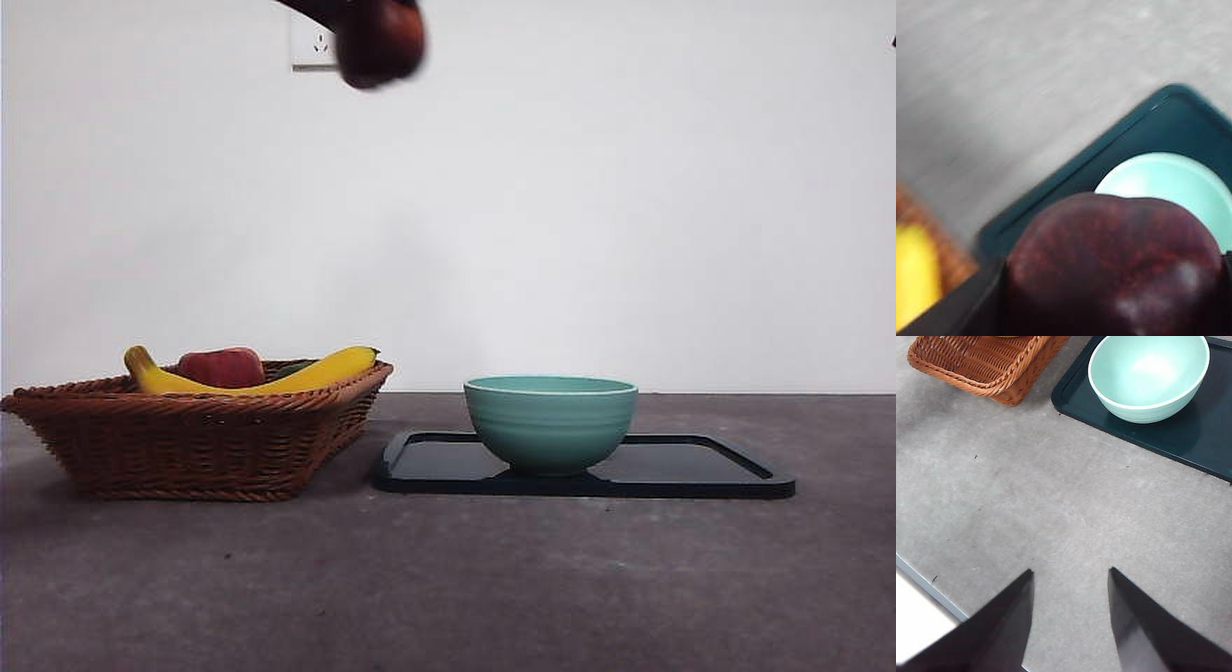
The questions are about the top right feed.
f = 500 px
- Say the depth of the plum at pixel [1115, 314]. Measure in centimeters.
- It's 10.5cm away.
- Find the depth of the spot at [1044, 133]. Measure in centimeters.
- Maybe 48.5cm.
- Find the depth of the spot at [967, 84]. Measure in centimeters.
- Roughly 50.6cm from the viewpoint.
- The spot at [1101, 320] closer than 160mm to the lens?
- yes
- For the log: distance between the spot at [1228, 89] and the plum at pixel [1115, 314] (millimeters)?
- ~452mm
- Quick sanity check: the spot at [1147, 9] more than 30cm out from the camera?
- yes
